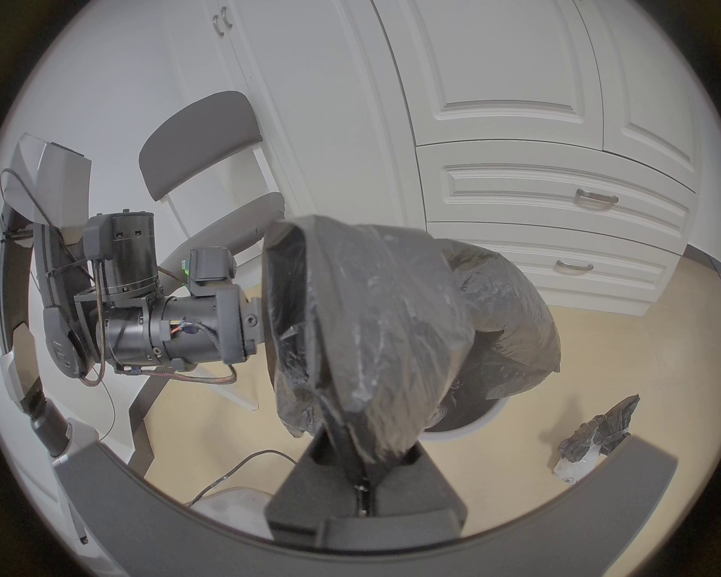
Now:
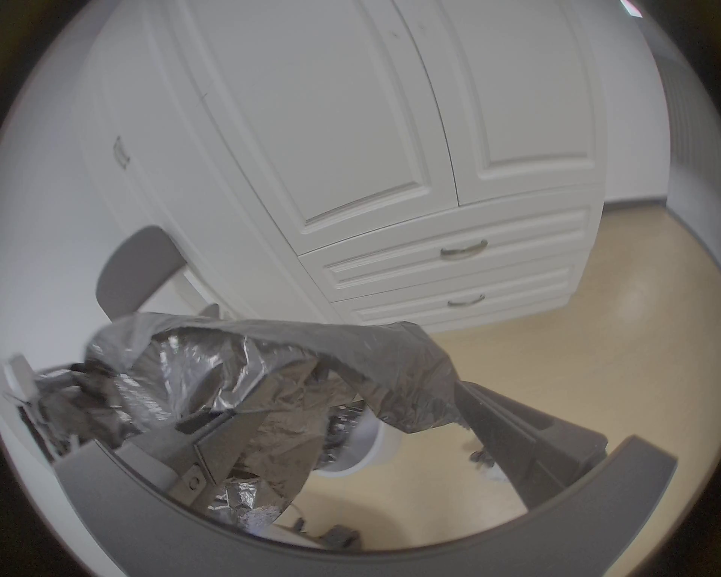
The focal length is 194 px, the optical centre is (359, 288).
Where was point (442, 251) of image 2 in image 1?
[578, 191]
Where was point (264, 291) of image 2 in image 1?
[346, 191]
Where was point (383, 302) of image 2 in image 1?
[490, 238]
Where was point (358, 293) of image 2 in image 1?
[468, 216]
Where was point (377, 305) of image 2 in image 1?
[481, 241]
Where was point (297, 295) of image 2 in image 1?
[389, 203]
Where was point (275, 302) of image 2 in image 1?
[353, 209]
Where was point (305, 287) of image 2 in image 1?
[403, 194]
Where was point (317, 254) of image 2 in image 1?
[442, 149]
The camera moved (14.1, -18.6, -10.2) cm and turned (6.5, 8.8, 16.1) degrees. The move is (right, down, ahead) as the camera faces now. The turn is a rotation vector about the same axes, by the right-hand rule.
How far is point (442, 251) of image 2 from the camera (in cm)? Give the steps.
Same point in image 1: (578, 191)
Lens distortion: too large to triangulate
Depth by eye ≈ 41.6 cm
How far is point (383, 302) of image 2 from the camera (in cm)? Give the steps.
Same point in image 1: (490, 238)
Lens distortion: too large to triangulate
Depth by eye ≈ 56.6 cm
